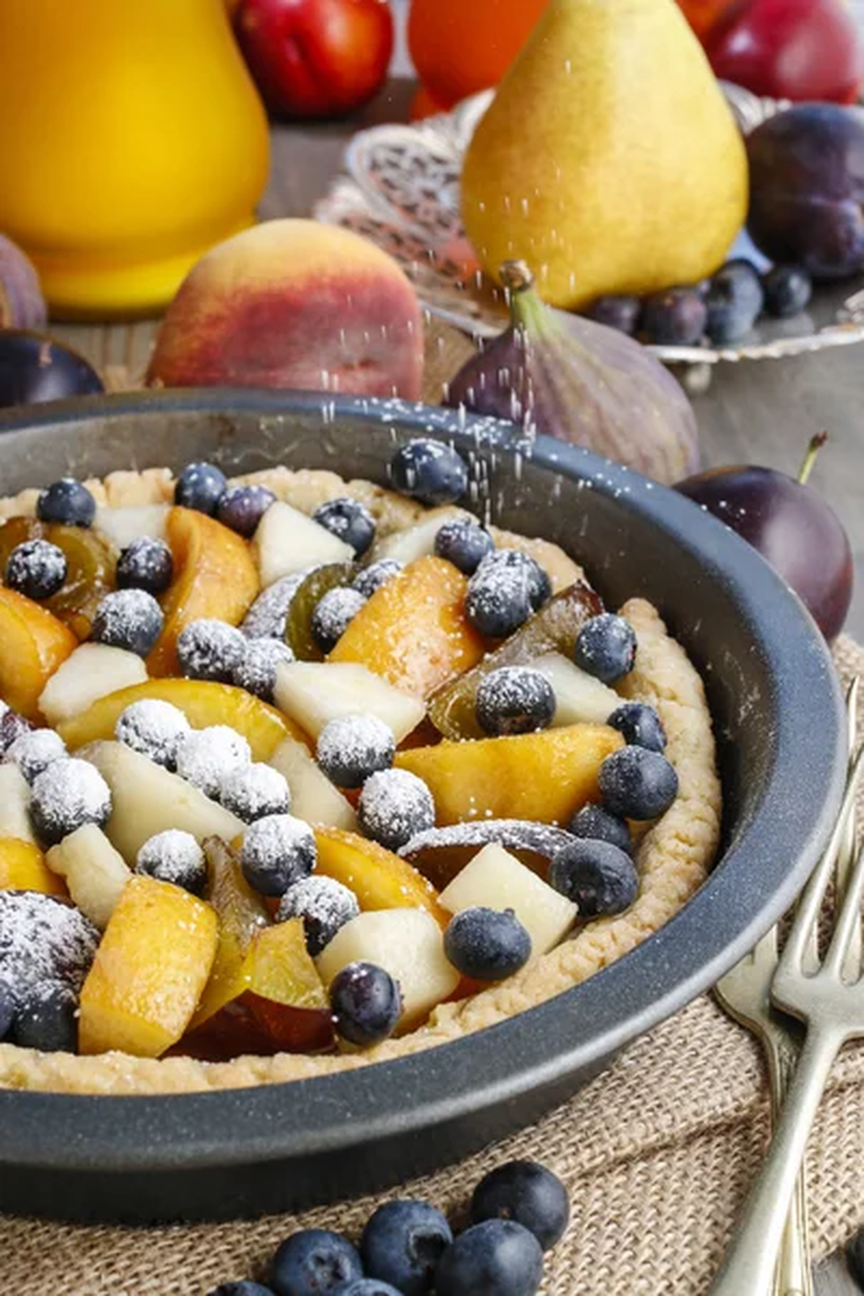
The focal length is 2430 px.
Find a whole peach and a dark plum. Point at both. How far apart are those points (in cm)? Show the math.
Whole peach: at (294, 316), depth ≈ 61.5 cm
Dark plum: at (785, 532), depth ≈ 55.6 cm
Gap across the image ≈ 12.9 cm
Depth gap = 61.5 - 55.6 = 5.9 cm
Straight-line distance = √(gap across the image² + depth gap²) = √(12.9² + 5.9²) = 14.2 cm
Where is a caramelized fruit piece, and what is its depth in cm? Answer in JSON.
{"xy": [195, 711], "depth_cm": 47.8}
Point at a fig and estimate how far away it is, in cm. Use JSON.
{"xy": [579, 385], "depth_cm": 58.7}
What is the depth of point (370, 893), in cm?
43.8
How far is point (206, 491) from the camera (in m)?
0.55
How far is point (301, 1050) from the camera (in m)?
0.42
